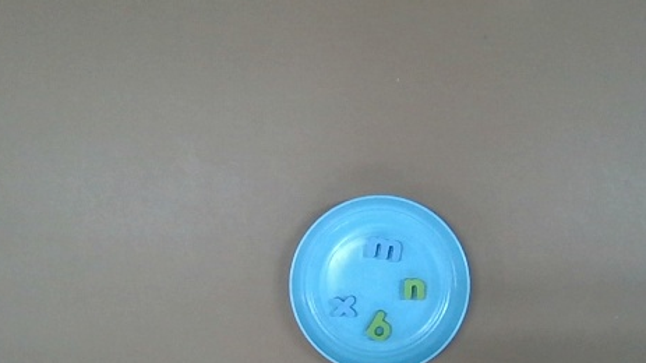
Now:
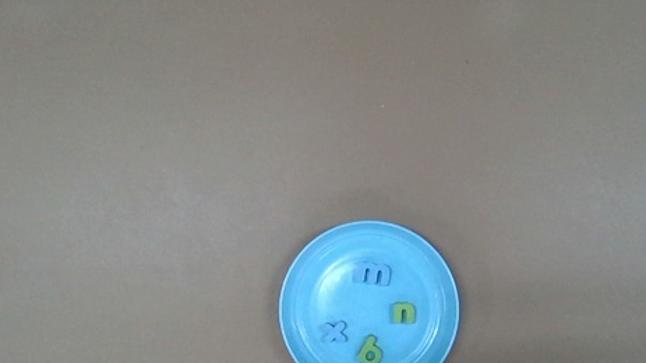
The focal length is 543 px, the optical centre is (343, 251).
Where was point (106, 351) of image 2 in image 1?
[114, 320]
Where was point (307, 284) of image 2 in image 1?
[318, 257]
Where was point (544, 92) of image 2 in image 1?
[562, 70]
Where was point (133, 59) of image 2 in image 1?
[145, 25]
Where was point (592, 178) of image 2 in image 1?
[607, 158]
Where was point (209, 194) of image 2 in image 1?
[221, 165]
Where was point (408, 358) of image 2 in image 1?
[416, 334]
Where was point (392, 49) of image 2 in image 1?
[409, 22]
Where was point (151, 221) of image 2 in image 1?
[161, 191]
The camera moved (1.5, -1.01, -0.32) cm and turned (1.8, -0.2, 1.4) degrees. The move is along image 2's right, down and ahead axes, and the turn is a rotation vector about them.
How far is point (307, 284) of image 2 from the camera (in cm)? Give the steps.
Match in image 1: (318, 257)
Lens distortion: small
With the camera's turn undone = (318, 257) rotated by (-1.8, 0.2, -1.4) degrees = (320, 275)
Parallax in x = 320 - 307 = 13 px
Pixels from centre = 320 - 343 = -23 px
Depth = (focal length × move right - pixels from centre × move ahead) / parallax = (543 × 1.5 - (-23) × (-0.32)) / 13 = (814.5 - 7.36) / 13 = 807.14 / 13 = 62.1 cm
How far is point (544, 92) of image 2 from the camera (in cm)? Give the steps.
Match in image 1: (562, 70)
Lens distortion: small
With the camera's turn undone = (562, 70) rotated by (-1.8, 0.2, -1.4) degrees = (558, 83)
Parallax in x = 558 - 544 = 14 px
Pixels from centre = 558 - 343 = 215 px
Depth = (focal length × move right - pixels from centre × move ahead) / parallax = (543 × 1.5 - 215 × (-0.32)) / 14 = (814.5 - (-68.8)) / 14 = 883.3 / 14 = 63.1 cm
